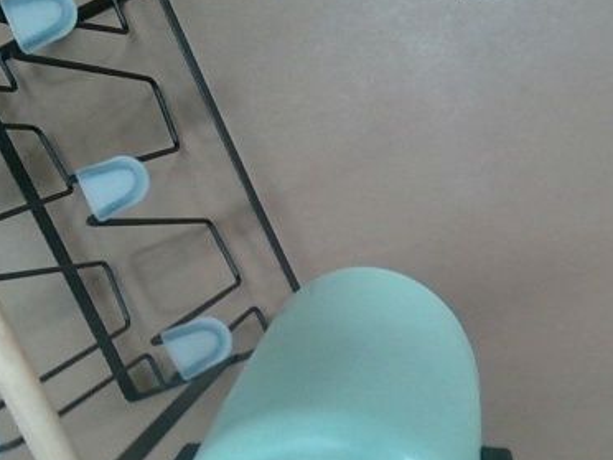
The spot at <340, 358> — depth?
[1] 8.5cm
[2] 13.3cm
2
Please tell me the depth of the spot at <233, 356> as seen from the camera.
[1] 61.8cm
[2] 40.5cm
2
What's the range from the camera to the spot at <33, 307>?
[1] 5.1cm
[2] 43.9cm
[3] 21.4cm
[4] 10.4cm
2
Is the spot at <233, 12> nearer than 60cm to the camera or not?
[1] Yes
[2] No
1
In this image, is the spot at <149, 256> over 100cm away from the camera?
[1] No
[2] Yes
1
